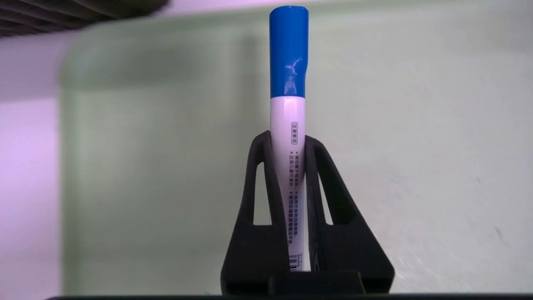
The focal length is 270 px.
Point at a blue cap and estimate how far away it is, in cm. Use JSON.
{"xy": [289, 17], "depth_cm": 12.7}
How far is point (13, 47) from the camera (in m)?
0.194
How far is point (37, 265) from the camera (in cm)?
18.0
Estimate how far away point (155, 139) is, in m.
0.180
